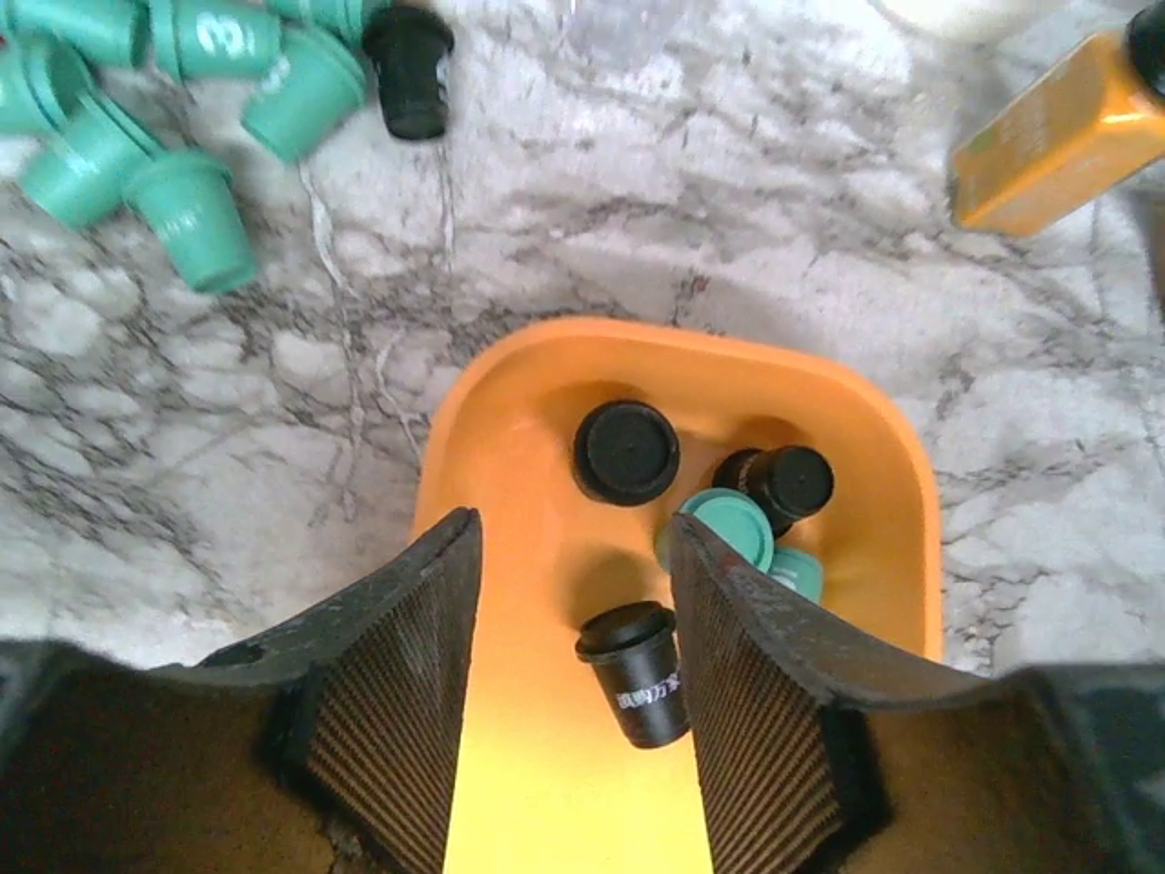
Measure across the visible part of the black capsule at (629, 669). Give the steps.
True span ≈ 4.7 cm
Edge pixels: (622, 607), (638, 746)
Apparent span = √((638 − 622)² + (746 − 607)²) = 140 px
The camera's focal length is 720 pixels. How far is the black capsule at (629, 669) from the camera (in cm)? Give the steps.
Distance = focal length × true span ÷ apparent span = 720 × 4.7 ÷ 140 = 24.2 cm
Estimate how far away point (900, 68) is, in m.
0.348
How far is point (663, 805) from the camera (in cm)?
25.5
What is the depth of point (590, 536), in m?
0.269
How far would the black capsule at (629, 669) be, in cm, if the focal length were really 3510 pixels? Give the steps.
Distance = focal length × true span ÷ apparent span = 3510 × 4.7 ÷ 140 = 117.8 cm
